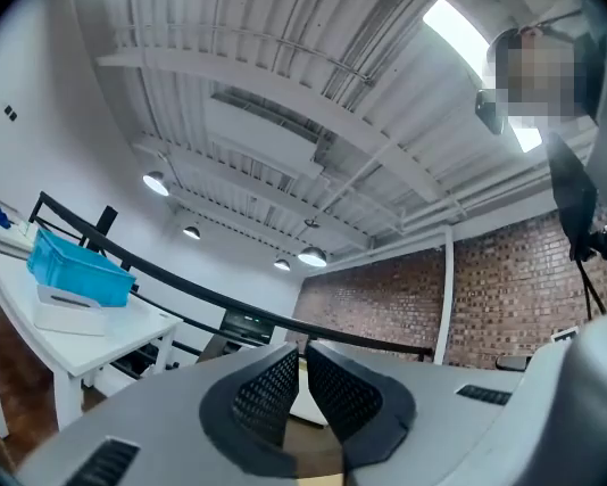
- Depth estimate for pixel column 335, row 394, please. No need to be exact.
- The camera is 3 inches from pixel column 335, row 394.
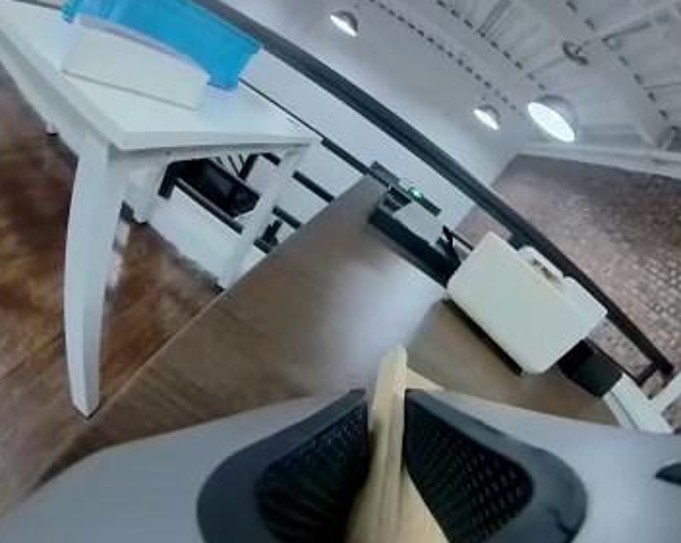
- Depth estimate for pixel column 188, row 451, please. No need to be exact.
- The camera is 3 inches from pixel column 188, row 451.
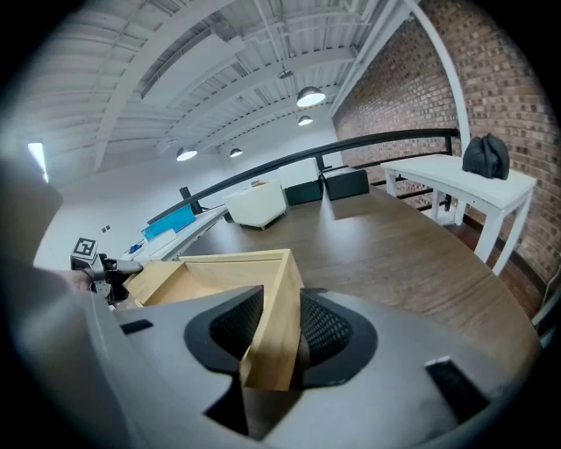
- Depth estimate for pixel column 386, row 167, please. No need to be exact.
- The camera is 31 inches from pixel column 386, row 167.
